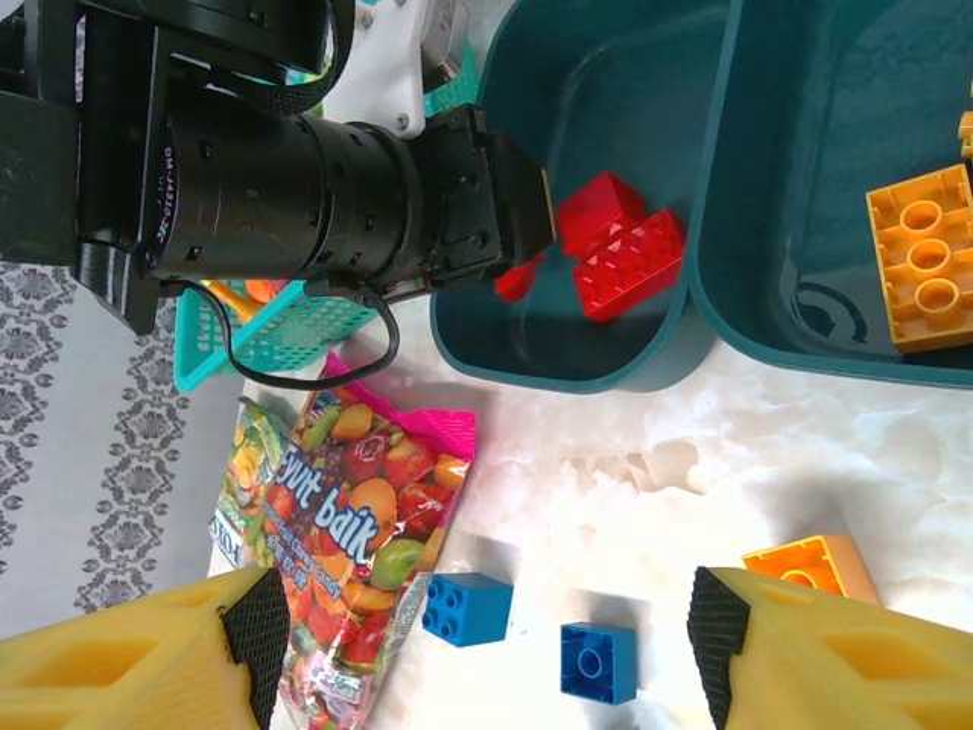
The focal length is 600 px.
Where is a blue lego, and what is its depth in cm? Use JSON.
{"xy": [467, 607], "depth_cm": 32.8}
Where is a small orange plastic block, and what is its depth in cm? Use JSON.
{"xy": [920, 219], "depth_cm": 22.8}
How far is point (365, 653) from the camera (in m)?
0.383
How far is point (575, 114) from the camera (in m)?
0.392
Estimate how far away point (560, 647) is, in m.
0.296
